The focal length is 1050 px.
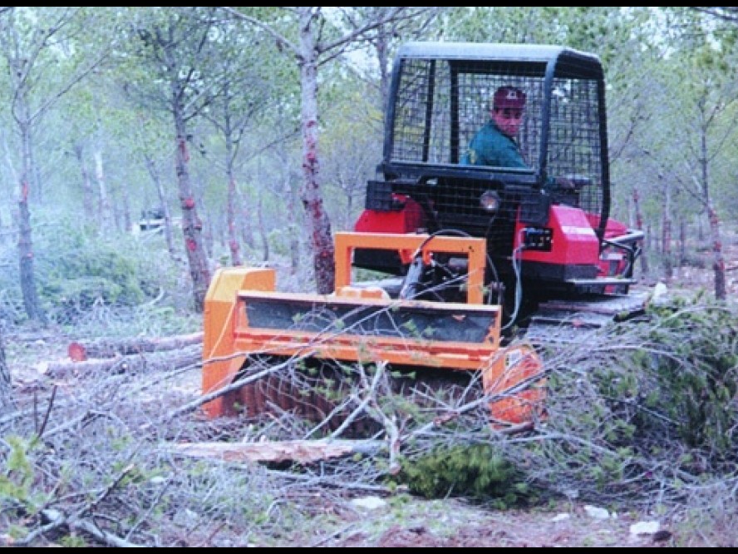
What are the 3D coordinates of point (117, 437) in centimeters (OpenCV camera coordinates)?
(-131, 84, 549)

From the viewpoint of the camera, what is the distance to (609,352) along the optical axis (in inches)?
236

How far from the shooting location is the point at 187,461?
560 centimetres

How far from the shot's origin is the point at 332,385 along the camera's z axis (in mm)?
6740

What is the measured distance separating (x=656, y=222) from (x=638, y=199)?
9.88 metres

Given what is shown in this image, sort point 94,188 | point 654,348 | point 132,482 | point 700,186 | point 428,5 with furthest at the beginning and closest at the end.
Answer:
point 94,188 → point 700,186 → point 428,5 → point 654,348 → point 132,482

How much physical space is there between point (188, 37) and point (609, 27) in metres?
7.21

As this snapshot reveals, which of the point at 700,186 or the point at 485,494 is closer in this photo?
the point at 485,494

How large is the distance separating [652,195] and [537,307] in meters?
26.3

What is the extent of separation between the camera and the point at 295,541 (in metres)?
5.12

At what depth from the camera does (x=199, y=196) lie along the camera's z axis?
40480 mm

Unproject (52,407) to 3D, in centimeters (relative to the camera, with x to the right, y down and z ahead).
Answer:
(-172, 71, 571)

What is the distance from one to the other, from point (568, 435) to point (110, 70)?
1524cm

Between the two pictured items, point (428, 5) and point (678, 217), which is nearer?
point (428, 5)

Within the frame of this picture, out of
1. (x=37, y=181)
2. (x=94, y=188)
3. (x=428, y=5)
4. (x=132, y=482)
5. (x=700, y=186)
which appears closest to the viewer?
(x=132, y=482)

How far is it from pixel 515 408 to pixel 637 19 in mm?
12523

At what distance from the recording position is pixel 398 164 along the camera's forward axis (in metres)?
7.58

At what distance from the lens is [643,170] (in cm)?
2691

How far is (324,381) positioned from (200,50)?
13293mm

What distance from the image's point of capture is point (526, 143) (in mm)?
7594

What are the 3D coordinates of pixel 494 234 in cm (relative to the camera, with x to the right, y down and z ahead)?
(89, -30, 741)

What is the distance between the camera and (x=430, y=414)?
19.9 feet

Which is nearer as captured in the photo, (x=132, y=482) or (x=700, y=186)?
(x=132, y=482)
